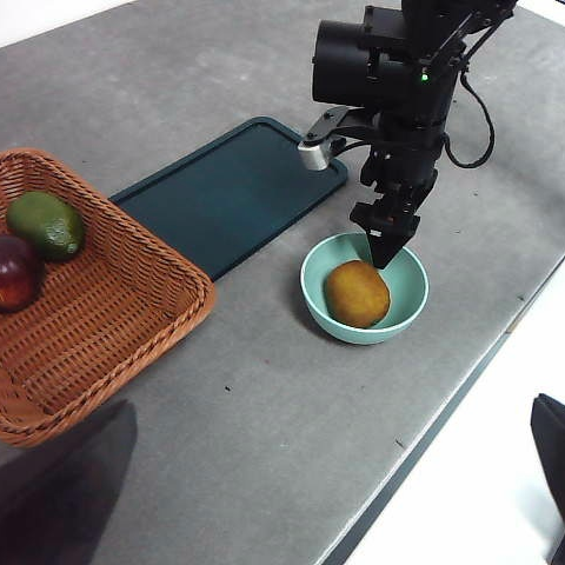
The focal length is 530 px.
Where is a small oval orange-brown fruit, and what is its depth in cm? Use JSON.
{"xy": [357, 293], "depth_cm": 50.2}
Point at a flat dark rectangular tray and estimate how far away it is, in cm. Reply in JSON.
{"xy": [233, 188], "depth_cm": 62.8}
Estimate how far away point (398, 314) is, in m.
0.514
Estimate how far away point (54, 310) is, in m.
0.497
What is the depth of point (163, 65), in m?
0.774
